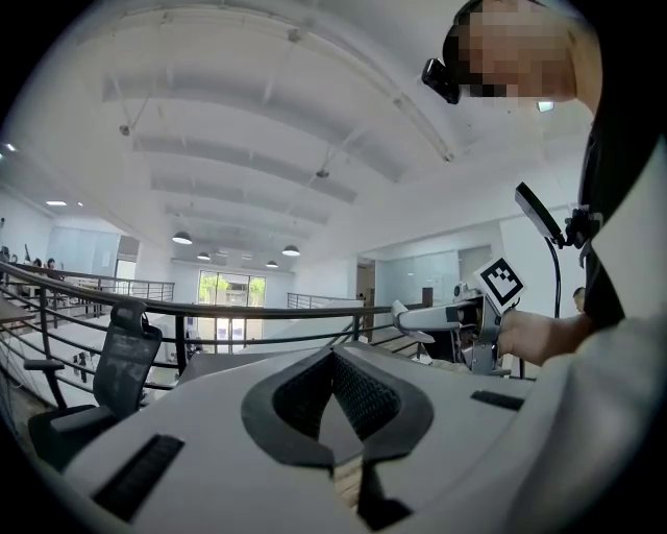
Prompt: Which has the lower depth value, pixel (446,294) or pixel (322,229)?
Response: Pixel (446,294).

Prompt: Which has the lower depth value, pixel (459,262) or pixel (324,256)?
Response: Pixel (459,262).

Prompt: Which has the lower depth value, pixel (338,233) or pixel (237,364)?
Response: Pixel (237,364).

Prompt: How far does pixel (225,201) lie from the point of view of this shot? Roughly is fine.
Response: Roughly 4.0 m.

